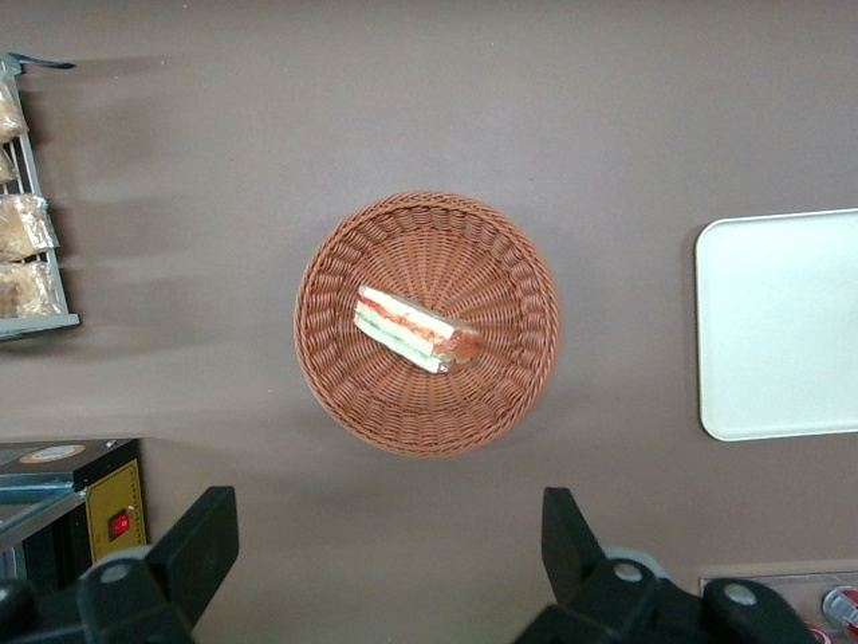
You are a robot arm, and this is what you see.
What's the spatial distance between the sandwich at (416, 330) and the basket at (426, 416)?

About 0.144 m apart.

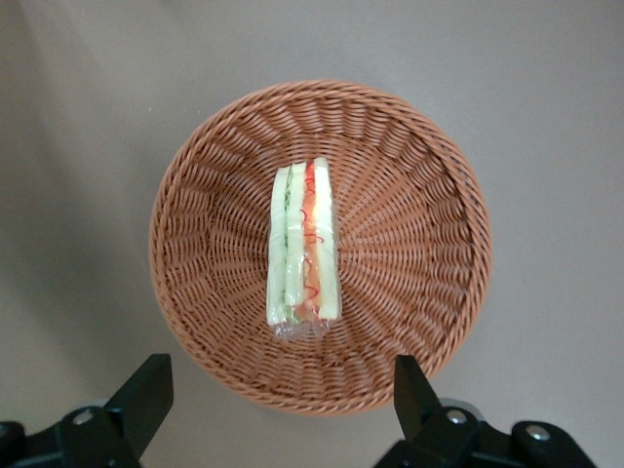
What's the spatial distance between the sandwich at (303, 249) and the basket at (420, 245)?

About 0.135 m apart.

